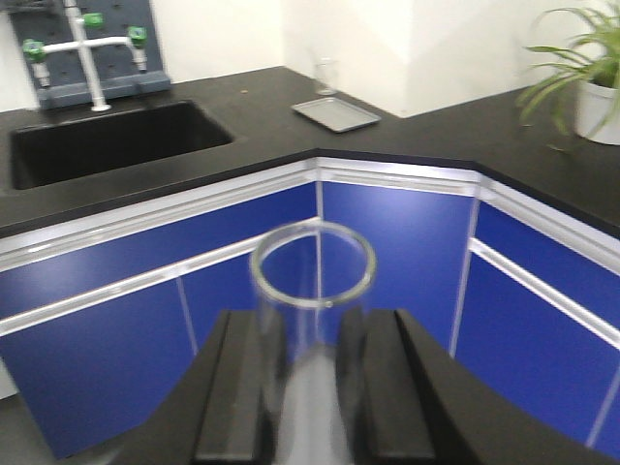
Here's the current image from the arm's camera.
more remote of the surface at x=302, y=375 and the surface at x=472, y=174 ... surface at x=472, y=174
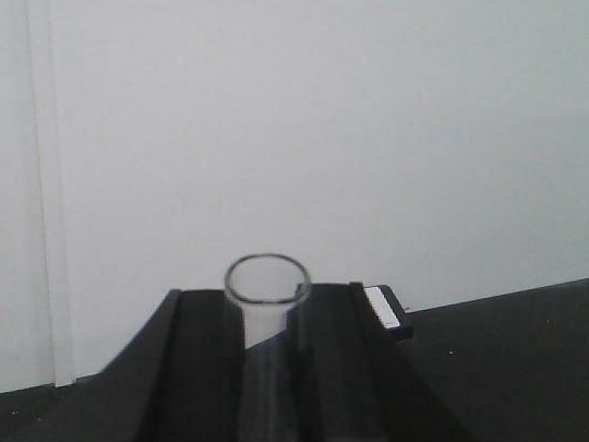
more remote of the surface at x=309, y=309 and the surface at x=557, y=147 ... surface at x=557, y=147
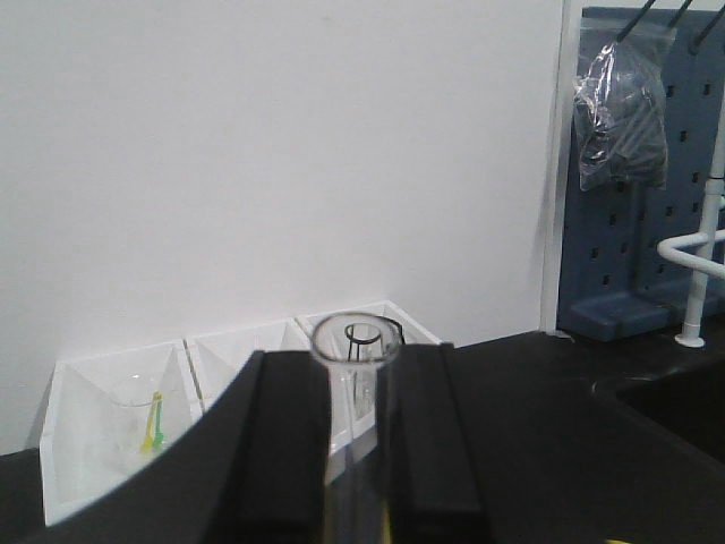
more remote of the surface at x=420, y=516 and the surface at x=691, y=151 ... surface at x=691, y=151
